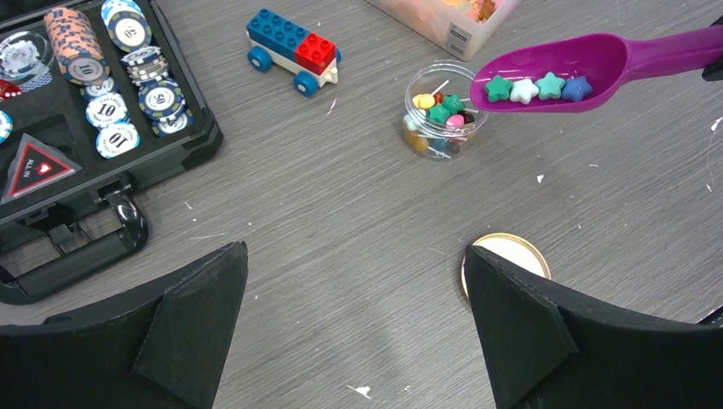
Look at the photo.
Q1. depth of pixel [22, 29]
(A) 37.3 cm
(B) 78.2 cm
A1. (A)

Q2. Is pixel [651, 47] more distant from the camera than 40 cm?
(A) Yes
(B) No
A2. (B)

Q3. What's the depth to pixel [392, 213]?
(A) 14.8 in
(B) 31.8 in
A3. (A)

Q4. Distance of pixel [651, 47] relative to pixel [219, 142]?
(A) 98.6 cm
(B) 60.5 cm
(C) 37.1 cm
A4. (C)

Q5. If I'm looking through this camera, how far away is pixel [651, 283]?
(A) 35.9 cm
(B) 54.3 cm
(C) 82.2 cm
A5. (A)

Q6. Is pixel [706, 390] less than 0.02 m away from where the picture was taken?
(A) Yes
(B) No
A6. (B)

